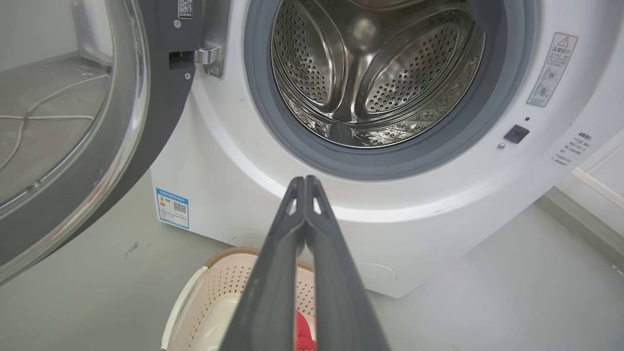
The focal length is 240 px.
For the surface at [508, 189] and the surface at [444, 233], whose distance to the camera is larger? the surface at [444, 233]
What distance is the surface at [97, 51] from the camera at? 17.5 cm
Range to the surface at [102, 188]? 18.0 cm
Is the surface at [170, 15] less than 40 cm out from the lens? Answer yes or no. yes
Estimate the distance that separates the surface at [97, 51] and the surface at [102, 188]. 10.4 cm
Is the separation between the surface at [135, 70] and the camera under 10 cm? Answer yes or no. no
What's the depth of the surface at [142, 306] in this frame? 44.3 cm
